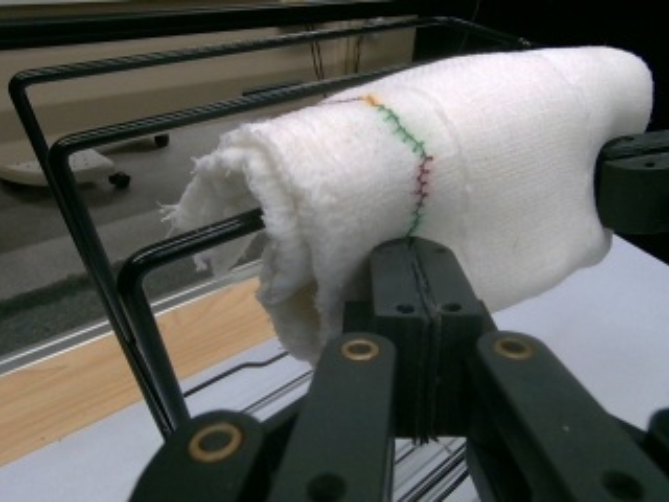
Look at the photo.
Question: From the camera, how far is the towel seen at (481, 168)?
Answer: 0.125 m

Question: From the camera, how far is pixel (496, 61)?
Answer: 0.132 m

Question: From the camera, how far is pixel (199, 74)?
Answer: 1.297 m

